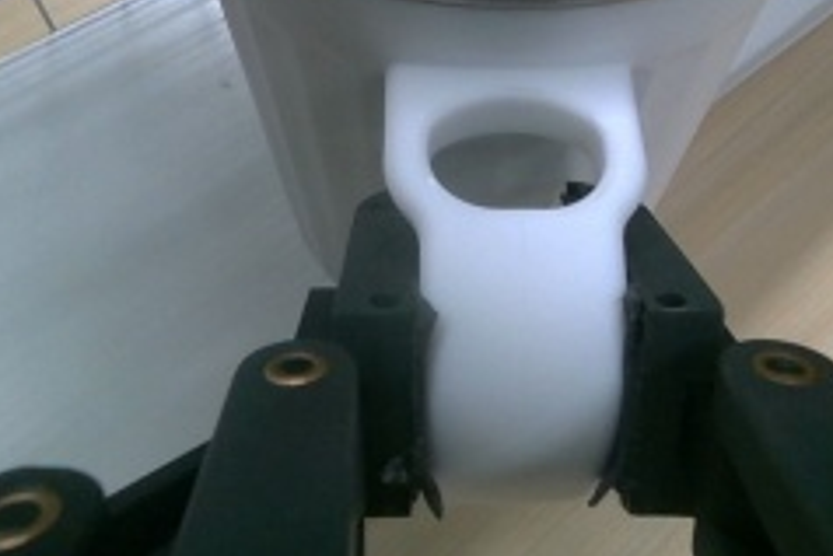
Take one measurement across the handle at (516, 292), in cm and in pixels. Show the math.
Actual size ≈ 4.8 cm
Edge pixels: (516, 71), (516, 498)
Size in the image = 498 - 71 = 427 px
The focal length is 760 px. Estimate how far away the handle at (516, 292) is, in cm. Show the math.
Distance from the camera = focal length × actual size / size in the image = 760 × 4.8 / 427 = 8.5 cm
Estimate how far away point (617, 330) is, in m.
0.079
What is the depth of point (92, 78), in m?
0.230
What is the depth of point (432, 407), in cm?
7.8
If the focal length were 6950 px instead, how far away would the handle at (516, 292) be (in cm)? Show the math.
Distance from the camera = focal length × actual size / size in the image = 6950 × 4.8 / 427 = 78.1 cm
